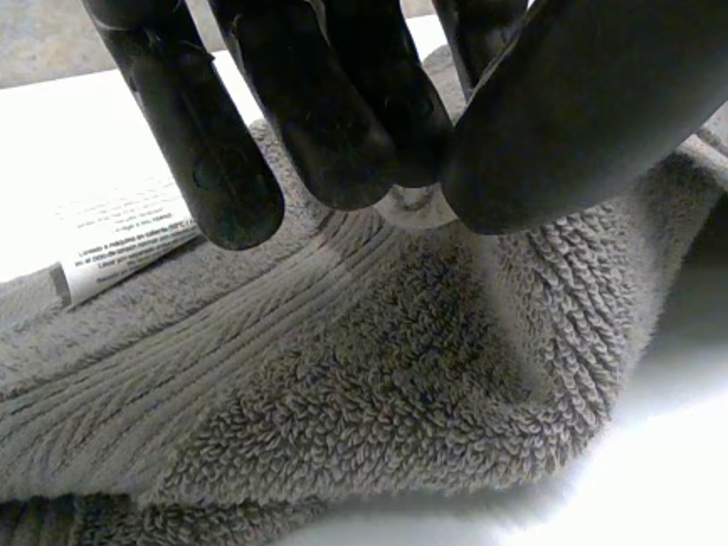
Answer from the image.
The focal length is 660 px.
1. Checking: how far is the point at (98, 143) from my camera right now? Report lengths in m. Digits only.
0.456
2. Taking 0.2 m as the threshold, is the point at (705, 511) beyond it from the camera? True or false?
False
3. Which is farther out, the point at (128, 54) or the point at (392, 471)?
point at (392, 471)
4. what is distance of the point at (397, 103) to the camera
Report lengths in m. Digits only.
0.126
